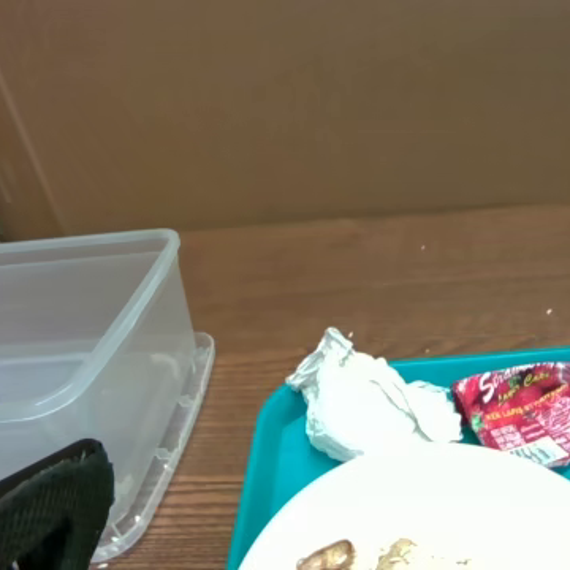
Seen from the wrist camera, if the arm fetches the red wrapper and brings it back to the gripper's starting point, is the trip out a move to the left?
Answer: no
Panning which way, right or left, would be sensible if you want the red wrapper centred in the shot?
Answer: right
